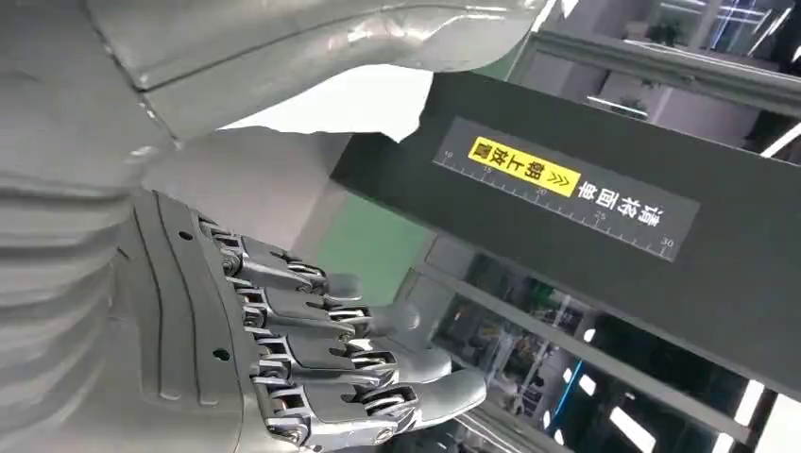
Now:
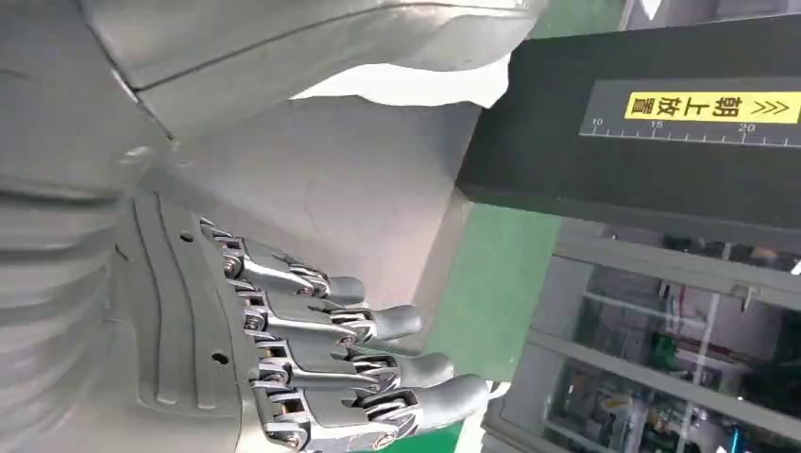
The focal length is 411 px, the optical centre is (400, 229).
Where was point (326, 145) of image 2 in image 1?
[198, 162]
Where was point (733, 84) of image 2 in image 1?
[543, 152]
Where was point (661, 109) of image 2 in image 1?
[494, 157]
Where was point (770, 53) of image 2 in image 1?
[572, 134]
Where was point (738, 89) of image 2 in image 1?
[545, 157]
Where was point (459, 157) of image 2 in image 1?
[337, 156]
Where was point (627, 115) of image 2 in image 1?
[470, 155]
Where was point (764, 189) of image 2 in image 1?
[536, 241]
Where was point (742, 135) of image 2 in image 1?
[537, 196]
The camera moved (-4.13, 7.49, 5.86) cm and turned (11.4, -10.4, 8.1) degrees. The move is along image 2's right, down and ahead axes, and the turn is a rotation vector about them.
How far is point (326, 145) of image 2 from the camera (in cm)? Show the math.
Same point in image 1: (198, 162)
Lens distortion: small
Without the rotation = (198, 162) rotated by (-11.4, 10.4, -8.1) degrees = (284, 268)
Parallax in y = 268 - 145 = 123 px
Pixels from centre = 268 - 229 = 39 px
Depth = (focal length * move down - pixels from centre * move ahead) / parallax = (411 * 7.49 - 39 * 5.86) / 123 = (3078.39 - 228.54) / 123 = 2849.85 / 123 = 23.2 cm
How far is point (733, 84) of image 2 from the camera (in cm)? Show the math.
Same point in image 1: (543, 152)
Lens distortion: small
Without the rotation = (543, 152) rotated by (-11.4, 10.4, -8.1) degrees = (621, 206)
Parallax in y = 206 - 84 = 122 px
Pixels from centre = 206 - 229 = -23 px
Depth = (focal length * move down - pixels from centre * move ahead) / parallax = (411 * 7.49 - (-23) * 5.86) / 122 = (3078.39 - (-134.78)) / 122 = 3213.17 / 122 = 26.3 cm
